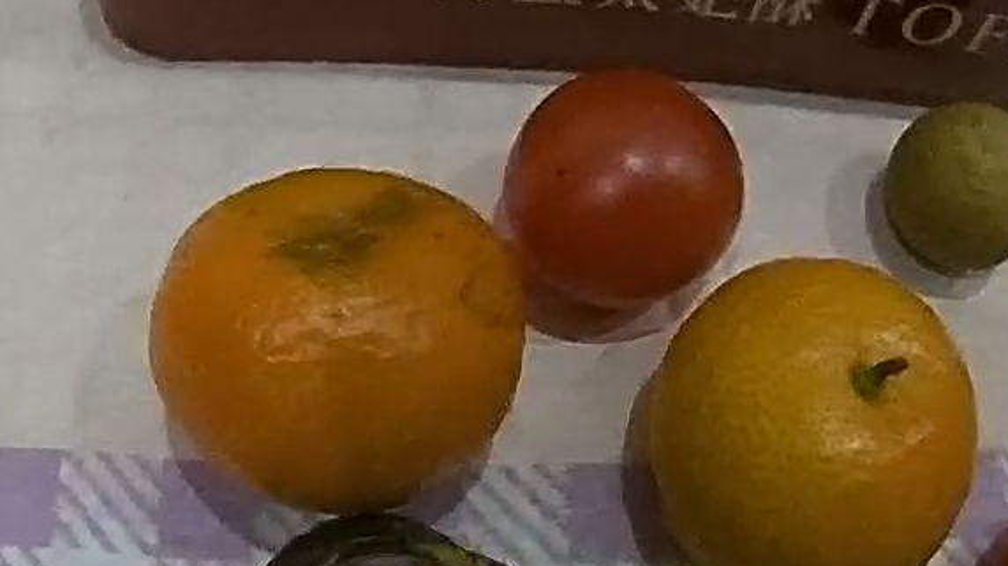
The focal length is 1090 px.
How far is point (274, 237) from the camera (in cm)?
10.9
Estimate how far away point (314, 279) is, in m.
0.106
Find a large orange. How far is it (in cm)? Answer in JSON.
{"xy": [337, 335], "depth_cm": 10.4}
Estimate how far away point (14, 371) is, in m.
0.140
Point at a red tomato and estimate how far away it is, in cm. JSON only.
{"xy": [621, 201], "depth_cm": 12.5}
